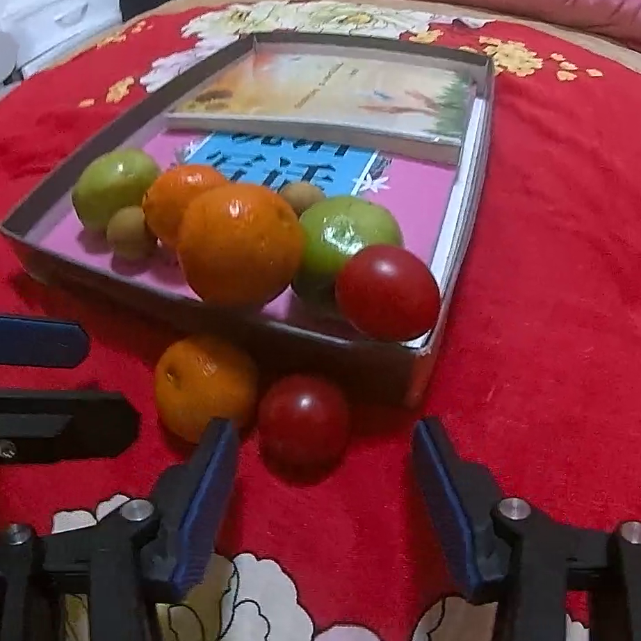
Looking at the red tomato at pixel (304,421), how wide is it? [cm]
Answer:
~3.1 cm
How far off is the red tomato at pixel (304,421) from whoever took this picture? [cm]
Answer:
~12.7 cm
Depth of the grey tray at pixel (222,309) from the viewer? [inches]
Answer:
~5.3 in
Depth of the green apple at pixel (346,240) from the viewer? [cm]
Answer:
~14.3 cm
